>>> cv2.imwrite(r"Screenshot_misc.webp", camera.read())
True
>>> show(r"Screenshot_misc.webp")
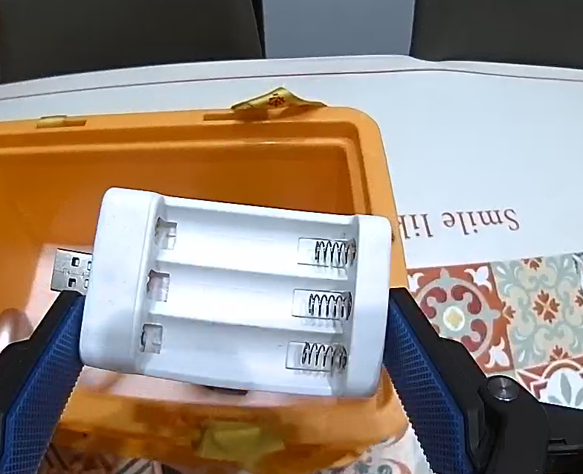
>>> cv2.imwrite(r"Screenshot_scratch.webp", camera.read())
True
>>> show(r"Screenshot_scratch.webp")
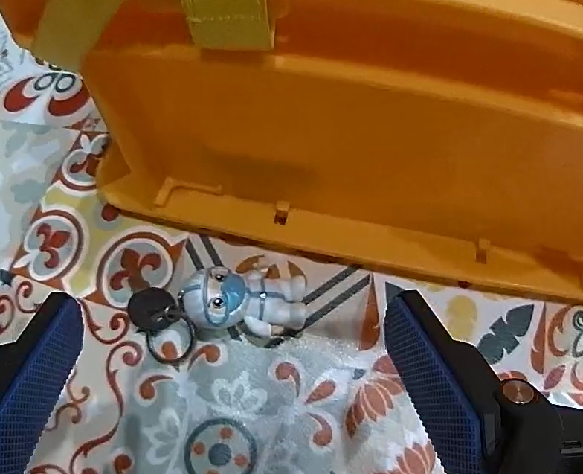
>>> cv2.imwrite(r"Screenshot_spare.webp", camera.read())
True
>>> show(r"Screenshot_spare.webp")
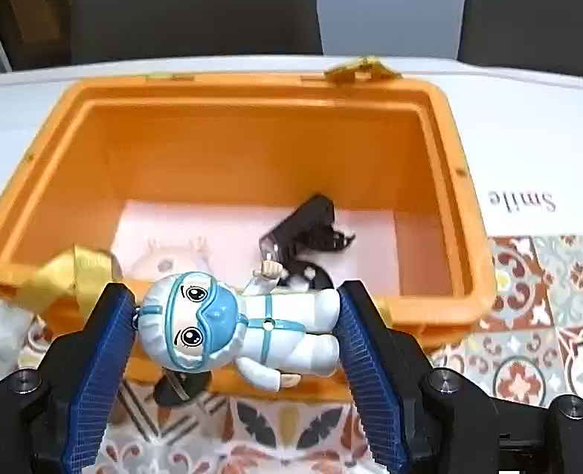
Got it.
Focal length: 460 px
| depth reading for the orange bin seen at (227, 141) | 36.0 cm |
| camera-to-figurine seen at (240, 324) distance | 10.9 cm |
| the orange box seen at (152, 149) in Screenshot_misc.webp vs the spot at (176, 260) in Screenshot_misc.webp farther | The orange box seen at (152, 149) in Screenshot_misc.webp |
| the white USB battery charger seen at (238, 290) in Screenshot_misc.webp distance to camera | 11.3 cm |
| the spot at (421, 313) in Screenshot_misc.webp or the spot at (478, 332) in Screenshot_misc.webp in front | The spot at (421, 313) in Screenshot_misc.webp |
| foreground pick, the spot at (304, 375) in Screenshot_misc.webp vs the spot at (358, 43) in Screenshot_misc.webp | The spot at (304, 375) in Screenshot_misc.webp |
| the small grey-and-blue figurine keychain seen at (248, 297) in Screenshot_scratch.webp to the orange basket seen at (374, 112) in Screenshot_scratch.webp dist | 9.4 cm |
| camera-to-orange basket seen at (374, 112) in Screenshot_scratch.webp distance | 13.0 cm |
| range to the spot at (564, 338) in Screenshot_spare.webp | 35.1 cm |
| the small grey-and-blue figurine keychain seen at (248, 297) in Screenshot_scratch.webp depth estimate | 18.8 cm |
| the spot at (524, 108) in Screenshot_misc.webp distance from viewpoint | 50.3 cm |
